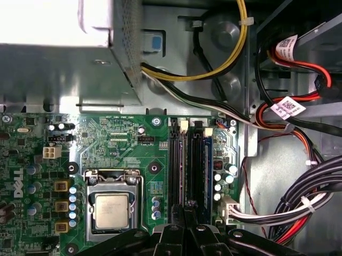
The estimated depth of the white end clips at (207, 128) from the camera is 0.184 meters.
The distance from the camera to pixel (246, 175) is 0.207 meters.
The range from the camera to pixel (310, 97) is 0.142 meters.
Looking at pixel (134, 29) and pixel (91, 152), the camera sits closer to pixel (134, 29).
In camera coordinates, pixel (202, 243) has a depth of 0.087 meters.
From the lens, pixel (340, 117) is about 0.110 meters away.
